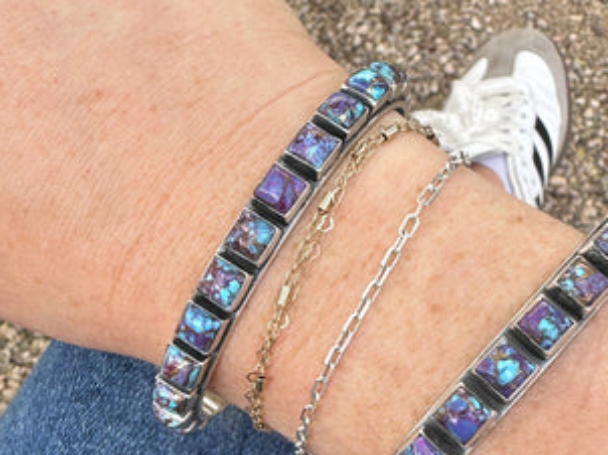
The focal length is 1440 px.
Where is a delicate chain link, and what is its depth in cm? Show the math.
Pixel: (309, 260)
Edges: (252, 421), (393, 123)
Apparent size = sqrt((393 - 252)^2 + (421 - 123)^2) = 330 px
Physical size ≈ 5.2 cm
Depth = focal length * physical size / apparent size = 1440 * 5.2 / 330 = 22.7 cm
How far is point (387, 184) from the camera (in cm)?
22.9
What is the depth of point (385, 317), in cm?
22.2
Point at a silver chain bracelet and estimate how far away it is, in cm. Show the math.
Pixel: (371, 294)
Edges: (294, 447), (456, 149)
Apparent size = sqrt((456 - 294)^2 + (447 - 149)^2) = 339 px
Physical size ≈ 5.3 cm
Depth = focal length * physical size / apparent size = 1440 * 5.3 / 339 = 22.5 cm
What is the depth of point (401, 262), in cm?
22.3
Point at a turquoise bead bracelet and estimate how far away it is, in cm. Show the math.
Pixel: (264, 242)
Edges: (156, 415), (377, 61)
Apparent size = sqrt((377 - 156)^2 + (415 - 61)^2) = 417 px
Physical size ≈ 6.5 cm
Depth = focal length * physical size / apparent size = 1440 * 6.5 / 417 = 22.4 cm
